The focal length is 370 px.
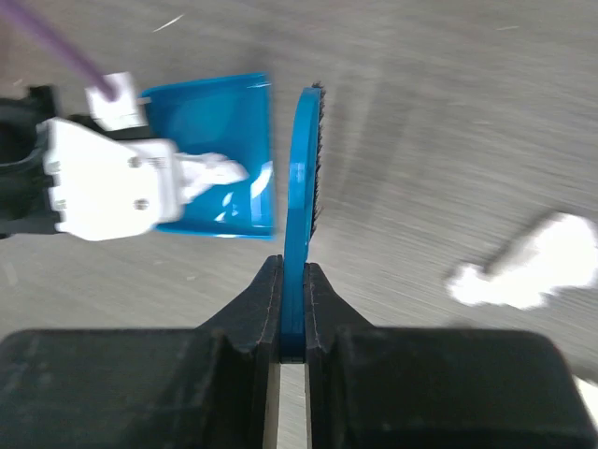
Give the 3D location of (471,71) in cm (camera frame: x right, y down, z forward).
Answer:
(12.0, -10.7, 25.4)

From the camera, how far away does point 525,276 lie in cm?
26.6

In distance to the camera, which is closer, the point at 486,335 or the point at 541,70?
the point at 486,335

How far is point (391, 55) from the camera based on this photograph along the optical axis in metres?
0.26

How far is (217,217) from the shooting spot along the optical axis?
1.010 feet

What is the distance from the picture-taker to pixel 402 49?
0.26m

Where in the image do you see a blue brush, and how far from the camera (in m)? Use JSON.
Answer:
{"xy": [304, 168], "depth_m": 0.158}

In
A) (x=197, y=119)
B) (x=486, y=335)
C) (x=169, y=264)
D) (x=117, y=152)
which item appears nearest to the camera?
(x=486, y=335)

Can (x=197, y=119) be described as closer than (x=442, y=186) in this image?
No

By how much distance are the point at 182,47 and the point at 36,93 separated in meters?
0.14

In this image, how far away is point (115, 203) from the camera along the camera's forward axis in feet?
0.54

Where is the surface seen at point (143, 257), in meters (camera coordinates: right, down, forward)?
(-0.143, 0.030, 0.331)

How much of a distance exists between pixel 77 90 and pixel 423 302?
344mm

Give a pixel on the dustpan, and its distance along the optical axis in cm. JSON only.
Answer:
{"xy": [224, 117], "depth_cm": 29.3}

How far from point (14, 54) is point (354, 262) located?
0.35 m

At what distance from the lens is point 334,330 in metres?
0.08

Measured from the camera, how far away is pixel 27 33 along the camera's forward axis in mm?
318

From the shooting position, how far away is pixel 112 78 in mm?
141

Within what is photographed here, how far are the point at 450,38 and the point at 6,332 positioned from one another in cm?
49.4
